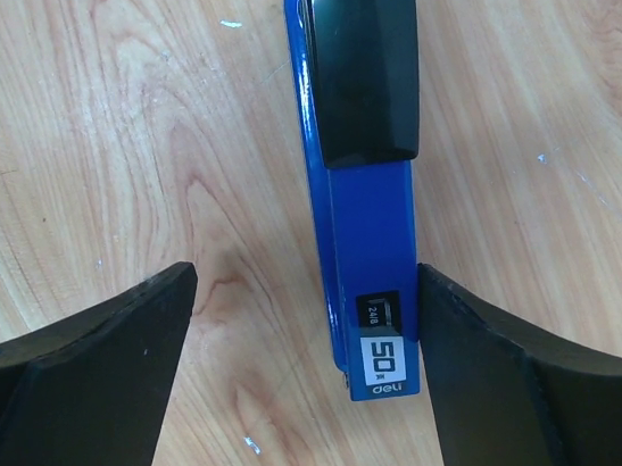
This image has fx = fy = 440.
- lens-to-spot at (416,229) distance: 7 inches
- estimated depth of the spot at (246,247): 7 inches
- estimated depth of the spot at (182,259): 7 inches
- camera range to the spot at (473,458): 4 inches
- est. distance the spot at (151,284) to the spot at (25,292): 3 inches
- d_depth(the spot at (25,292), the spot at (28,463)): 4 inches
